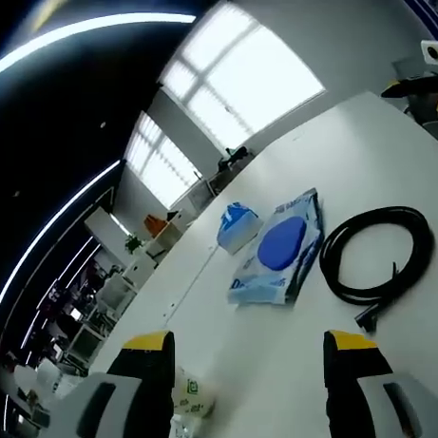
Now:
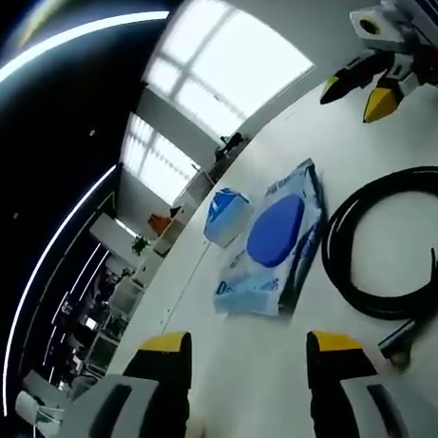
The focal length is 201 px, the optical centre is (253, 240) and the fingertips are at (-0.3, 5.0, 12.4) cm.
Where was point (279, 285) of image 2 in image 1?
[285, 283]
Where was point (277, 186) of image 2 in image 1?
[285, 207]
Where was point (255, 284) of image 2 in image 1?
[264, 282]
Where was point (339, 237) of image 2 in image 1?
[332, 251]
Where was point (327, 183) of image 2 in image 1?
[326, 209]
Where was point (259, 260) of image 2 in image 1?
[268, 265]
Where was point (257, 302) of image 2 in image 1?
[267, 294]
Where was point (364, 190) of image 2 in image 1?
[353, 220]
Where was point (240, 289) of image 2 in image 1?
[252, 285]
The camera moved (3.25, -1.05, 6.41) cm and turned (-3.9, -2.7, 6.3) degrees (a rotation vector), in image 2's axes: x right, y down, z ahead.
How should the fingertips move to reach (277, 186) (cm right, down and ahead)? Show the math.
Match in image 1: (285, 207)
Lens distortion: too large to triangulate
Depth by eye ≈ 31.8 cm
Right of the camera ≈ 4.0 cm
Down from the camera ≈ -8.7 cm
From the fingertips = (right, down, depth) − fingertips = (4.0, -8.7, 31.8) − (-0.3, 5.0, 12.4) = (4.3, -13.7, 19.4) cm
Would closing now pinch that exact spot? no
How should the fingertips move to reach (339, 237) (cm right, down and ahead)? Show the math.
Match in image 1: (332, 251)
Lens distortion: small
With the camera's turn undone = (332, 251) rotated by (3.9, 2.7, -6.3) degrees = (343, 228)
Disparity in y = 228 − 237 = -9 px, too small to triangulate
Depth by eye ≈ 16.3 cm
Right of the camera ≈ 7.5 cm
Down from the camera ≈ -0.3 cm
From the fingertips = (right, down, depth) − fingertips = (7.5, -0.3, 16.3) − (-0.3, 5.0, 12.4) = (7.8, -5.3, 3.9) cm
Would closing now pinch that exact spot? no
